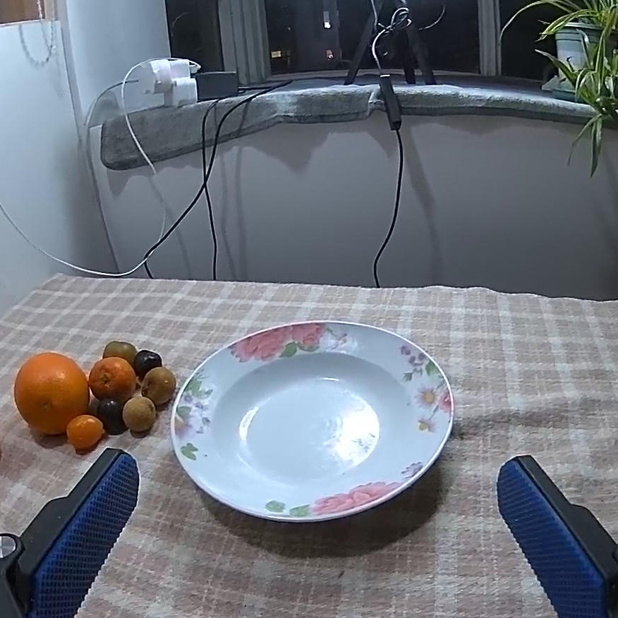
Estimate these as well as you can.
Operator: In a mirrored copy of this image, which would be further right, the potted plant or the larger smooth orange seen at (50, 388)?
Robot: the larger smooth orange
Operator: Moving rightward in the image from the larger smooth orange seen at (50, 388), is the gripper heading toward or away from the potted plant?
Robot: toward
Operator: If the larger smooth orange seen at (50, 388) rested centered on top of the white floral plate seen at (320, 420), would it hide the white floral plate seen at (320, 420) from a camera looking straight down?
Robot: no
